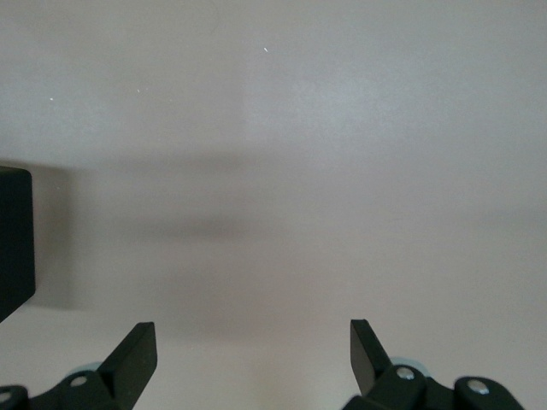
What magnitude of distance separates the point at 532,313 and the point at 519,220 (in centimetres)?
17.0

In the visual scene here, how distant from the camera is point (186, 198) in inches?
20.85

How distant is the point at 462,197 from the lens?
1.703 ft

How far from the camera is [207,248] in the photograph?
1.796 ft

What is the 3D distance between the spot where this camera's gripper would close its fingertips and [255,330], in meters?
0.445

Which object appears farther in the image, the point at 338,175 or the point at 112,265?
the point at 112,265

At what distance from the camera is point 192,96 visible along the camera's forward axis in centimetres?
49.4

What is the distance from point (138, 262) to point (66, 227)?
13.1 centimetres

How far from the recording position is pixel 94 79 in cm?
49.1

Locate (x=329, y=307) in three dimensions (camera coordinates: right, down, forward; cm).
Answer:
(9.2, 17.4, 56.6)

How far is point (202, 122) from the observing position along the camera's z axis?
50.2 cm

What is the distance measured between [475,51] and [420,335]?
462mm

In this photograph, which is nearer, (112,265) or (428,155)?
(428,155)

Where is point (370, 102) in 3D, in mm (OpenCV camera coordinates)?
(141, -154, 491)

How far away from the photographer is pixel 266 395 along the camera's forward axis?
60.9 cm

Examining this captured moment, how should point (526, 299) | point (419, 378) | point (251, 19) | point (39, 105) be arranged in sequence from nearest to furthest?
point (419, 378), point (251, 19), point (39, 105), point (526, 299)

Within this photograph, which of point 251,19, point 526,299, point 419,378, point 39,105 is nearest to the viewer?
point 419,378

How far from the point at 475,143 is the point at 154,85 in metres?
0.493

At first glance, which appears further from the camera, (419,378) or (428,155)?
(428,155)

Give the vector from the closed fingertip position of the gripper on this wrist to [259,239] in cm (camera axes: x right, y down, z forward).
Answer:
(-1.6, -0.5, 37.8)

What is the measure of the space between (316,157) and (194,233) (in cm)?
23.2

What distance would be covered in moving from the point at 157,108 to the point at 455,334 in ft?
2.037

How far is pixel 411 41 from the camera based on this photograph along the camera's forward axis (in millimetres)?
471

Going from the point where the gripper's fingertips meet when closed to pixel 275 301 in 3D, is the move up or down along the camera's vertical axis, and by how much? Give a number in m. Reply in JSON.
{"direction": "down", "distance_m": 0.104}

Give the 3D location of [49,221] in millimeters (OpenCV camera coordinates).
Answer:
(-374, 25, 543)

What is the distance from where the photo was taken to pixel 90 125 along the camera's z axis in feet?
1.661

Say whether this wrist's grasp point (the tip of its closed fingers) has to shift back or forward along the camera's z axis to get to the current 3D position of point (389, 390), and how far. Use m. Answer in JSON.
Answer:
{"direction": "back", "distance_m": 0.067}
